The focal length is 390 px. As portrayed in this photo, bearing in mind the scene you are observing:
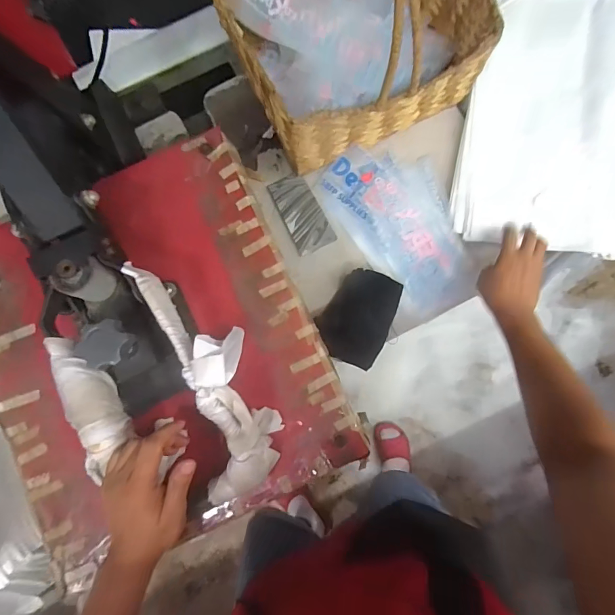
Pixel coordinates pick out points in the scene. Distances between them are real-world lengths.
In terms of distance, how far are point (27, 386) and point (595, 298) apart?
5.148 feet

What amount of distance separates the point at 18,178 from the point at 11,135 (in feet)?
0.140

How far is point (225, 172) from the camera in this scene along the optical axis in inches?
21.48

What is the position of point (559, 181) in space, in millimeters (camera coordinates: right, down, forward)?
(435, -214, 630)

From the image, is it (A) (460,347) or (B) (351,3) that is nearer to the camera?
(B) (351,3)

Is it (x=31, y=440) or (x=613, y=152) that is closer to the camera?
(x=31, y=440)

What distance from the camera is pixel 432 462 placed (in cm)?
128.2

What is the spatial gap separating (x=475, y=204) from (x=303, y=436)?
465 millimetres

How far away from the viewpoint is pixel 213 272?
1.757 ft

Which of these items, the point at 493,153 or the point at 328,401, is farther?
the point at 493,153

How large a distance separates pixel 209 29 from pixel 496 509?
154.4 centimetres

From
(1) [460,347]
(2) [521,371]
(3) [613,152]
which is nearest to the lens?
(2) [521,371]

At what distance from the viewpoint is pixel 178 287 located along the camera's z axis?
0.533 metres

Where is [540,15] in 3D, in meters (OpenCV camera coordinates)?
(0.415, -0.512, 0.669)

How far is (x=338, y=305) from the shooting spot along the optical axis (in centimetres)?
65.7

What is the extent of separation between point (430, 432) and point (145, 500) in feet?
3.594

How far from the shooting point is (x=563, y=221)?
608mm

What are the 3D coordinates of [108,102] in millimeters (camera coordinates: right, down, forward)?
(-326, -343, 738)

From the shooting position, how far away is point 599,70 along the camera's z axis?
641 millimetres

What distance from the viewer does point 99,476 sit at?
0.453 meters

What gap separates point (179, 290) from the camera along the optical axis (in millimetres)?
533

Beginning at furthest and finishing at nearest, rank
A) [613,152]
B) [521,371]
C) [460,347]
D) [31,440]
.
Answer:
1. [460,347]
2. [613,152]
3. [31,440]
4. [521,371]

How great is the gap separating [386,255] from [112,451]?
47.8cm
